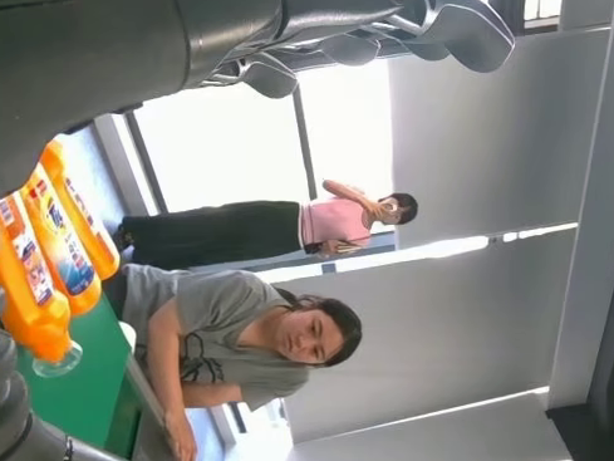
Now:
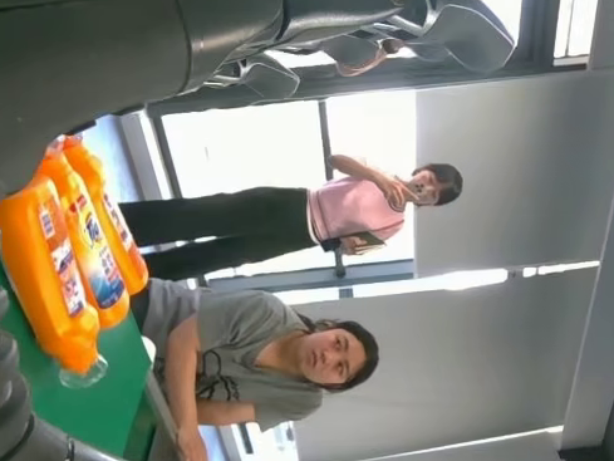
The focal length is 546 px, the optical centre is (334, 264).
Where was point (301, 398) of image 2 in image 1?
[288, 375]
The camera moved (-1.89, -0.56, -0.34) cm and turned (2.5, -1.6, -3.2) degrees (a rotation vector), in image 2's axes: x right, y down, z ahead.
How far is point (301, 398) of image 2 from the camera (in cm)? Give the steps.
Same point in image 1: (288, 375)
Lens distortion: small
Without the rotation = (288, 375) rotated by (-2.5, 1.6, 3.2) degrees = (296, 397)
Shift in x = 296 - 301 = -5 px, too small to triangulate
Depth by eye ≈ 143.0 cm
